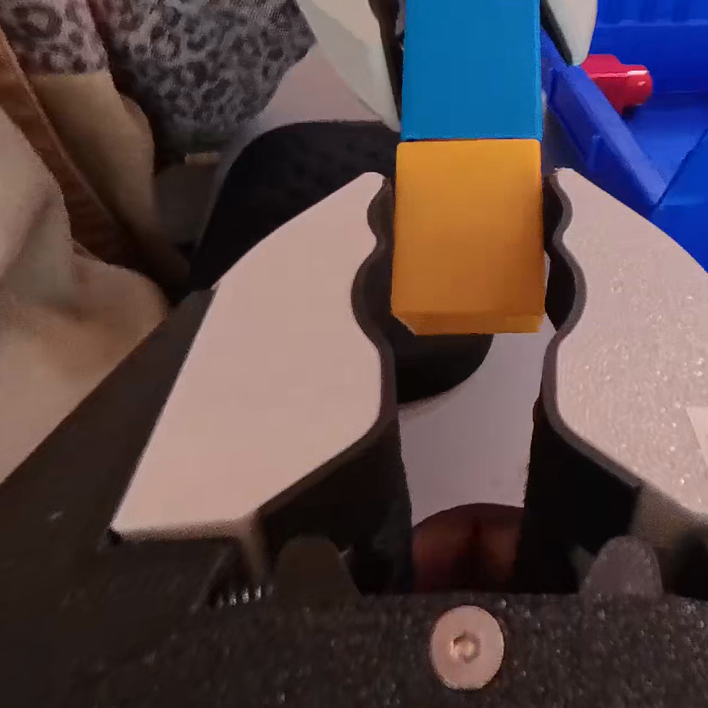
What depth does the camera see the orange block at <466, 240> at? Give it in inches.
4.8 in
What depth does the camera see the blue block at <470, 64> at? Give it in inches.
4.9 in
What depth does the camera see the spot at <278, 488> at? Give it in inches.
2.9 in
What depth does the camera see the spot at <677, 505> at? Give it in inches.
2.5 in
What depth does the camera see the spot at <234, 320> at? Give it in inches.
3.7 in
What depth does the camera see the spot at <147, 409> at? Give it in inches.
3.3 in
